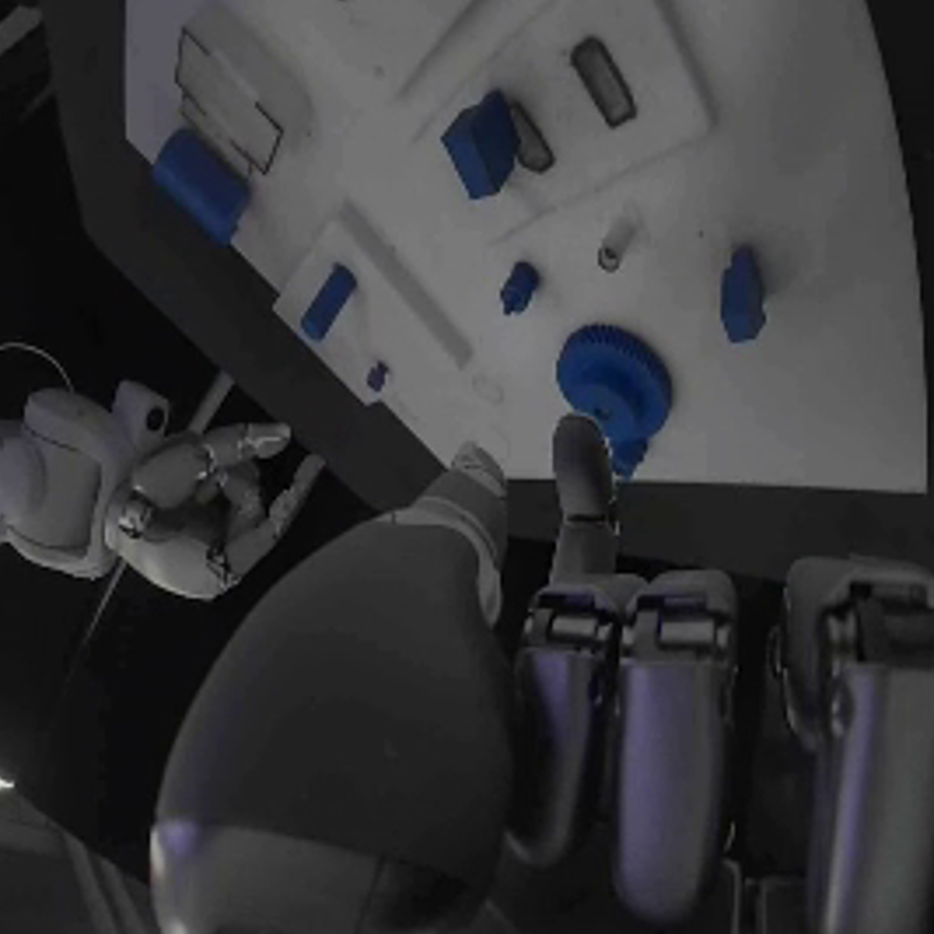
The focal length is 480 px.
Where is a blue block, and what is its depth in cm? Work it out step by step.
Position in the image: (480, 145)
Edges: (469, 111), (503, 180)
Size in pixels = √((503 − 469)² + (180 − 111)²) = 77 px
True size ≈ 2.1 cm
Distance = focal length × true size ÷ size in pixels = 480 × 2.1 ÷ 77 = 13.1 cm
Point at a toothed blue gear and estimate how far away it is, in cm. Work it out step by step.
Position in the image: (606, 372)
Edges: (579, 330), (653, 436)
Size in pixels = √((653 − 579)² + (436 − 330)²) = 129 px
True size ≈ 5.7 cm
Distance = focal length × true size ÷ size in pixels = 480 × 5.7 ÷ 129 = 21.2 cm
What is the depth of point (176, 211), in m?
0.322
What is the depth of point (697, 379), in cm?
20.3
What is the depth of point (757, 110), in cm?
10.5
